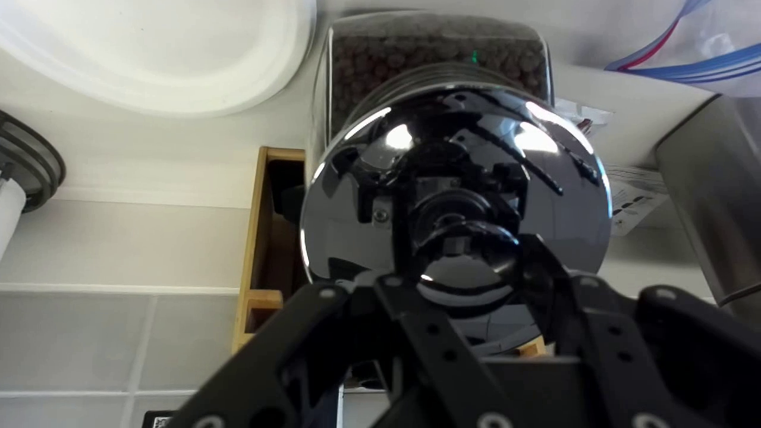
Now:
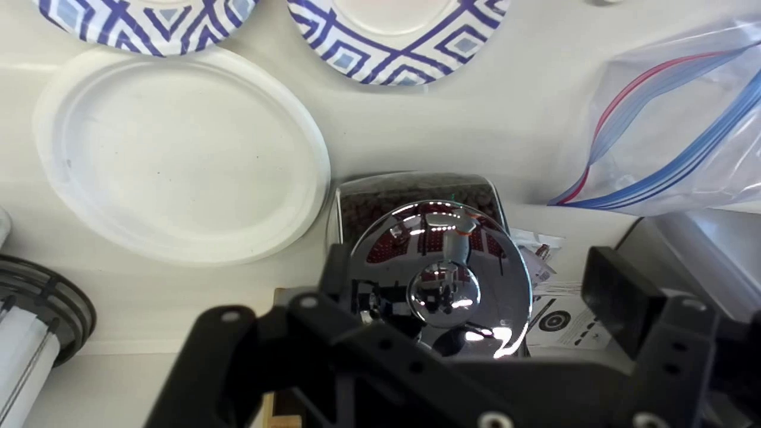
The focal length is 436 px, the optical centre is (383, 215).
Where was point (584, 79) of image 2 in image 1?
out of view
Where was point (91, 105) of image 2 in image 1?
out of view
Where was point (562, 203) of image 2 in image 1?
[624, 68]
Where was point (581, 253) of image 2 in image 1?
[628, 134]
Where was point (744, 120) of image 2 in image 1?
out of view
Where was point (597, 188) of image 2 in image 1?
[677, 50]
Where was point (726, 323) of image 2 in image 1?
on the gripper
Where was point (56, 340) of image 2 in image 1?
[18, 186]
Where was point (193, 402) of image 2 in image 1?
on the gripper
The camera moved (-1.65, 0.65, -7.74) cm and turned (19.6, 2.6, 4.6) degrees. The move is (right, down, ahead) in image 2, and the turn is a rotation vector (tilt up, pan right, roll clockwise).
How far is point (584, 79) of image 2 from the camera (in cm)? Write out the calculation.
Match in image 1: out of view, so can't triangulate
Estimated depth ~ 37.4 cm
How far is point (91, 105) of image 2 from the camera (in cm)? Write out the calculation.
Match in image 1: out of view, so can't triangulate
Estimated depth ~ 33.1 cm
